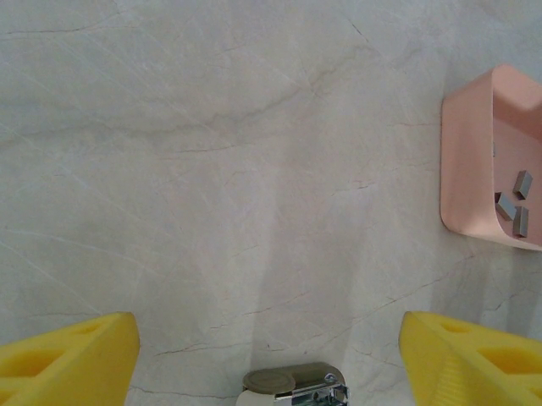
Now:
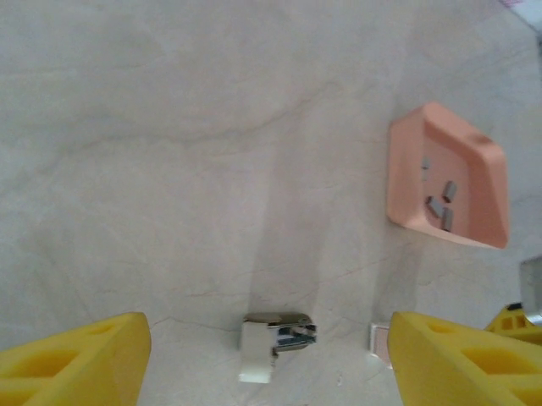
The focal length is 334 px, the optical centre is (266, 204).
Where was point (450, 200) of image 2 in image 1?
[524, 196]
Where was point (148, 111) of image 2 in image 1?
[97, 93]
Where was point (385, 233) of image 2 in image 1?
[440, 244]
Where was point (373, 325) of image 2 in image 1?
hidden
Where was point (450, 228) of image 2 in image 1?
[524, 233]
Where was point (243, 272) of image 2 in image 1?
[243, 313]
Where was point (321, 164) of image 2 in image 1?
[351, 157]
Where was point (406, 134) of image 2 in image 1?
[466, 111]
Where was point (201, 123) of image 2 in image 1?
[178, 107]
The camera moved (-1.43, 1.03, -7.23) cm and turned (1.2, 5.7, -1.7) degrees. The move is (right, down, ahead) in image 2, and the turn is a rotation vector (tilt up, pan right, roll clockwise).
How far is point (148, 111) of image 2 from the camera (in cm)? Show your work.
Same point in image 1: (97, 93)
Lens distortion: small
Corrected for the turn = (97, 93) rotated by (-1.2, -5.7, 1.7) degrees = (58, 89)
Disparity in x = 58 - 148 = -90 px
Pixels from centre = 58 - 266 = -208 px
Depth = (focal length * move right - pixels from centre * move ahead) / disparity = (334 * (-1.43) - (-208) * (-7.23)) / (-90) = (-477.62 - 1503.84) / (-90) = -1981.46 / (-90) = 22.0 cm
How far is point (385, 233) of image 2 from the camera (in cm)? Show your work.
Same point in image 1: (440, 244)
Lens distortion: small
Corrected for the turn = (440, 244) rotated by (-1.2, -5.7, 1.7) degrees = (399, 254)
Disparity in y = 254 - 233 = 21 px
Pixels from centre = 254 - 204 = 50 px
Depth = (focal length * move down - pixels from centre * move ahead) / disparity = (334 * 1.03 - 50 * (-7.23)) / 21 = (344.02 - (-361.5)) / 21 = 705.52 / 21 = 33.6 cm
